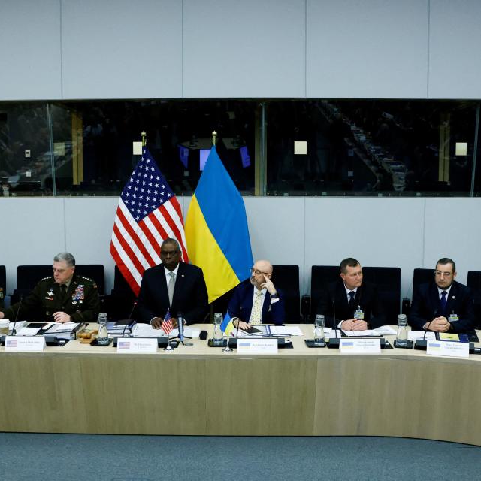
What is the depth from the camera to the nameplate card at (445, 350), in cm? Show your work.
Edge pixels: (426, 347), (469, 350)
Actual size across the line of sight ≈ 27.0 cm
Size in pixels = √((469 − 426)² + (350 − 347)²) = 43 px
Focal length ≈ 540 px
Depth = focal length × actual size ÷ size in pixels = 540 × 27.0 ÷ 43 = 339.1 cm
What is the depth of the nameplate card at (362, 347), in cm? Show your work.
Edge pixels: (339, 346), (380, 345)
Actual size across the line of sight ≈ 26.9 cm
Size in pixels = √((380 − 339)² + (346 − 345)²) = 41 px
Depth = focal length × actual size ÷ size in pixels = 540 × 26.9 ÷ 41 = 354.3 cm
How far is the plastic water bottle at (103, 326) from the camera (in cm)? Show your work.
Edge pixels: (103, 312), (103, 343)
Actual size across the line of sight ≈ 21.1 cm
Size in pixels = 343 − 312 = 31 px
Depth = focal length × actual size ÷ size in pixels = 540 × 21.1 ÷ 31 = 367.5 cm
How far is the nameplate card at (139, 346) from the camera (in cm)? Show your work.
Edge pixels: (116, 345), (157, 345)
Actual size across the line of sight ≈ 27.3 cm
Size in pixels = 157 − 116 = 41 px
Depth = focal length × actual size ÷ size in pixels = 540 × 27.3 ÷ 41 = 359.6 cm
